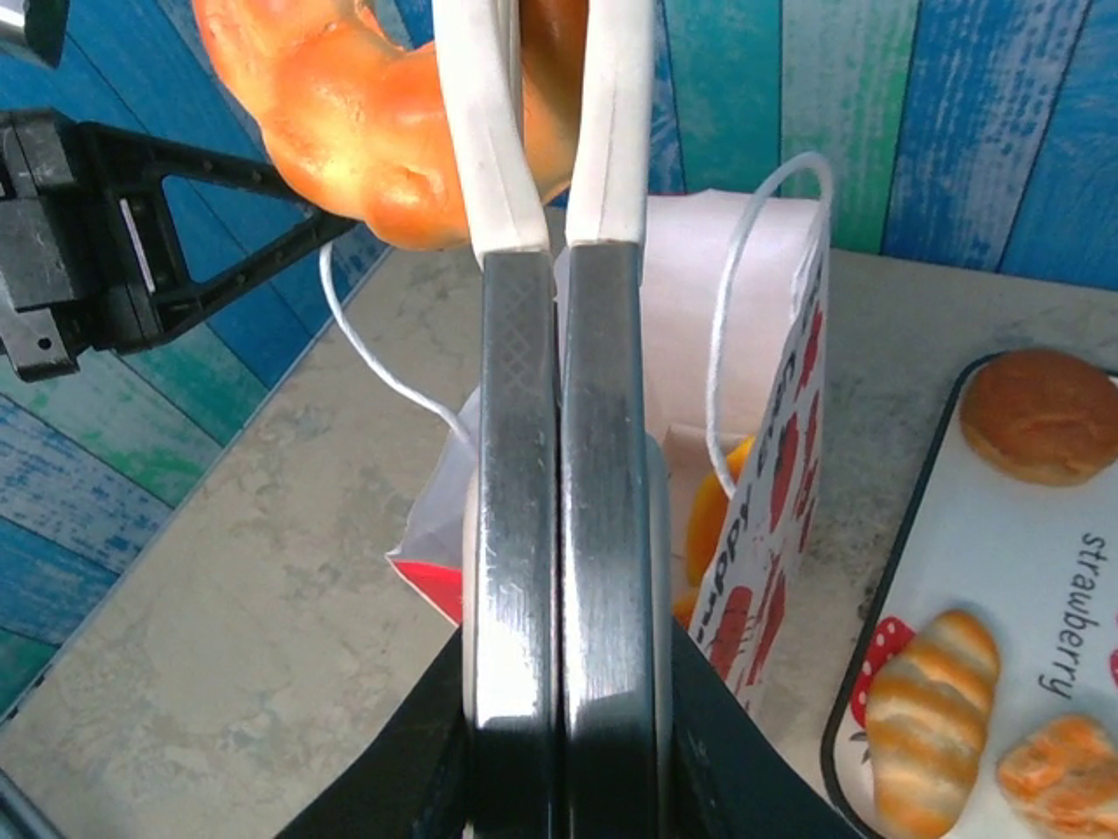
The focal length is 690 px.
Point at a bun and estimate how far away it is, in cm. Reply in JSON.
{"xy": [1038, 411], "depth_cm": 43.8}
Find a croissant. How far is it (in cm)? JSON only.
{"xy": [343, 104], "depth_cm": 13.1}
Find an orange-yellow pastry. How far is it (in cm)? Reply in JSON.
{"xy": [1057, 778], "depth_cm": 33.7}
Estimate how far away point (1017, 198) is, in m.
0.53
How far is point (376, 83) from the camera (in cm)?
12.8
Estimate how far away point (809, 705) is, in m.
0.42
